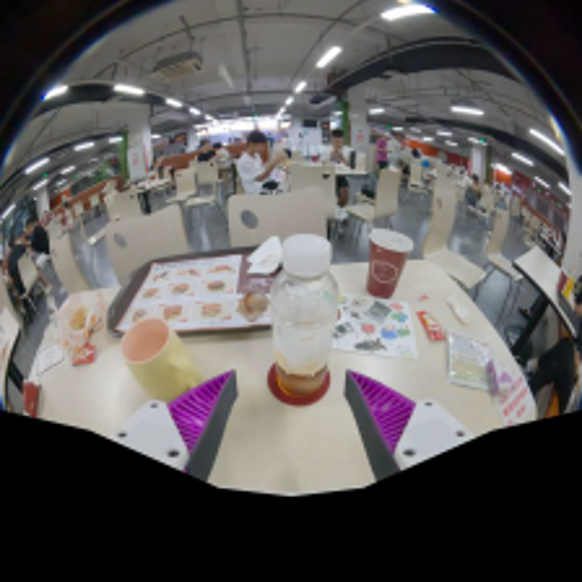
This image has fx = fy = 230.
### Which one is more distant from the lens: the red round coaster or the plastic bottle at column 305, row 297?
Comparing the plastic bottle at column 305, row 297 and the red round coaster, the more distant object is the red round coaster.

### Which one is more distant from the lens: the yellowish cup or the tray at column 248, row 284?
Comparing the tray at column 248, row 284 and the yellowish cup, the more distant object is the tray.

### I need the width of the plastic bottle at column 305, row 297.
The estimated width of the plastic bottle at column 305, row 297 is 0.058 meters.

